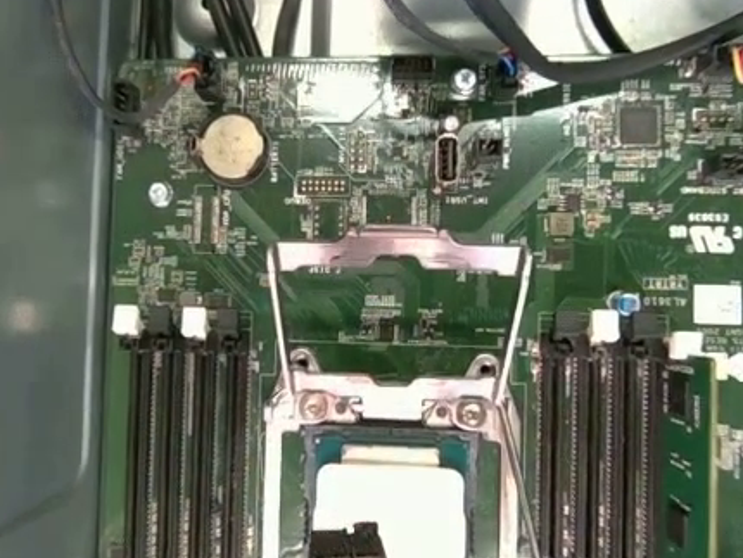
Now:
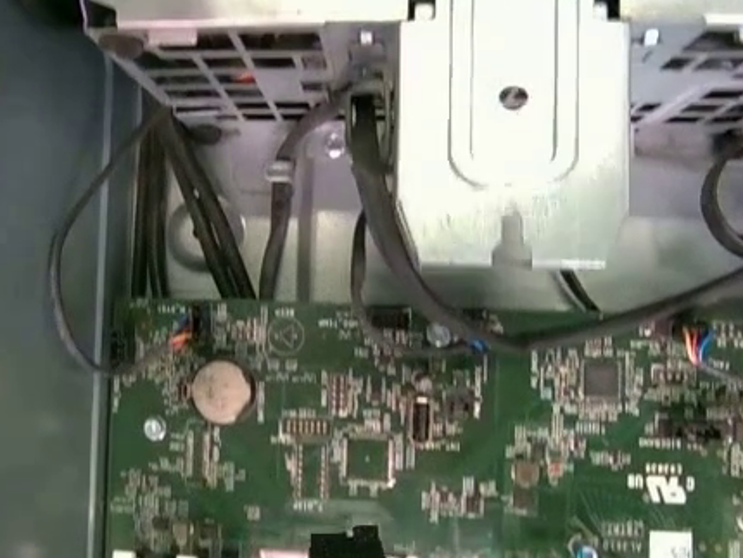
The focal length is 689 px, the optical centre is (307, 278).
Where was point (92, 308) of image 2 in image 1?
[95, 58]
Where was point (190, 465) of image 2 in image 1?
[199, 232]
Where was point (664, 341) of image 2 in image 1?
[706, 82]
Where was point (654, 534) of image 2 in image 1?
[699, 288]
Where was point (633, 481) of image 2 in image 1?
[675, 231]
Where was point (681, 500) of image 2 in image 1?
[728, 249]
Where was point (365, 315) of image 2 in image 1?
[385, 66]
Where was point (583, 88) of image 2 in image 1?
out of view
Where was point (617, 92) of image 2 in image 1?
out of view
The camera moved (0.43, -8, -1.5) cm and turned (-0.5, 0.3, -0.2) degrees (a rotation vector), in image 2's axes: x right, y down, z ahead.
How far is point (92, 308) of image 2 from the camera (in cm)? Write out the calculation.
Same point in image 1: (95, 58)
Lens distortion: small
Corrected for the turn = (95, 58) rotated by (0.5, -0.3, 0.2) degrees = (91, 50)
Disparity in y = 50 - 308 = -258 px
Pixels from centre = 50 - 278 = -228 px
Depth = (focal length × move down - pixels from centre × move ahead) / disparity = (689 × (-8) - (-228) × (-1.5)) / (-258) = (-5512 - 342) / (-258) = -5854 / (-258) = 22.7 cm
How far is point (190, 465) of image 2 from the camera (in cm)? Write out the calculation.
Same point in image 1: (199, 232)
Lens distortion: small
Corrected for the turn = (199, 232) rotated by (0.5, -0.3, 0.2) degrees = (195, 226)
Disparity in y = 226 - 465 = -239 px
Pixels from centre = 226 - 278 = -52 px
Depth = (focal length × move down - pixels from centre × move ahead) / disparity = (689 × (-8) - (-52) × (-1.5)) / (-239) = (-5512 - 78) / (-239) = -5590 / (-239) = 23.4 cm
